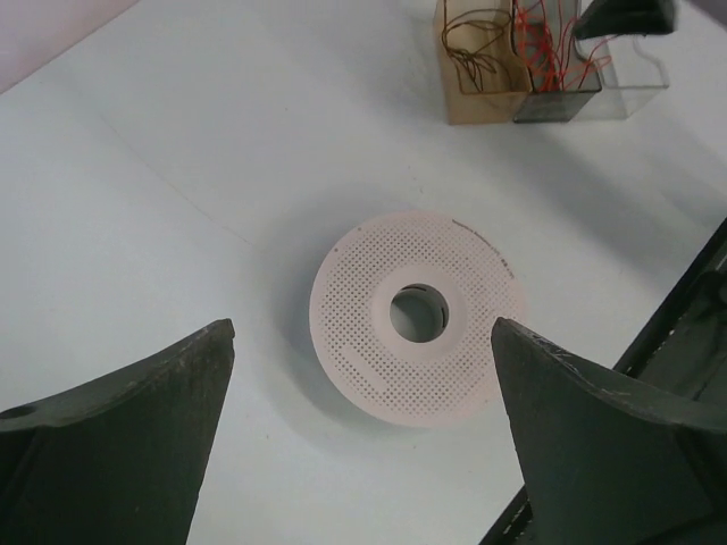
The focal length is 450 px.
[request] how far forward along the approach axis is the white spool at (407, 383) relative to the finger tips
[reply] 93mm
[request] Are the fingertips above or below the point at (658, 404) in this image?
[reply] above
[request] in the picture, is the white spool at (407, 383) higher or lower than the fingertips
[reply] lower
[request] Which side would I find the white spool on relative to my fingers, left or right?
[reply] right
